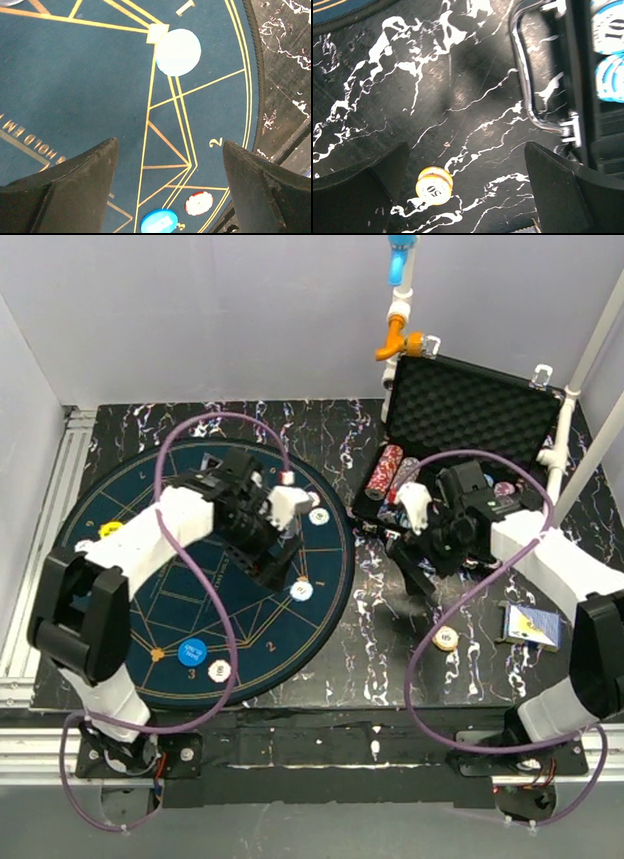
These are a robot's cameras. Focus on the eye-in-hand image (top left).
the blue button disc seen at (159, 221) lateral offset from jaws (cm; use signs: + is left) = 1.5
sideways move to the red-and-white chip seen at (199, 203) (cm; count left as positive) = -3.9
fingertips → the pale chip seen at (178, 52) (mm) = 92
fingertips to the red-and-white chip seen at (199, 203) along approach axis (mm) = 13
